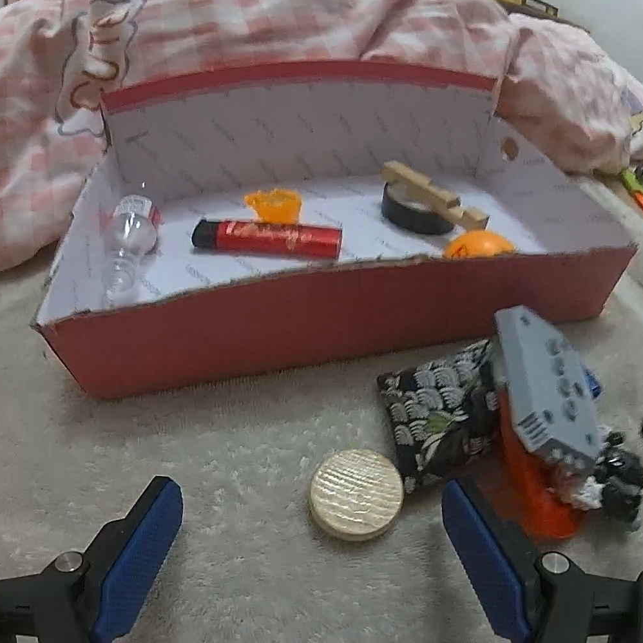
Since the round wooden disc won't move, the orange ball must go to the left in the image to meet it.
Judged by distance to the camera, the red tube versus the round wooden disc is farther.
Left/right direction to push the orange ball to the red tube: left.
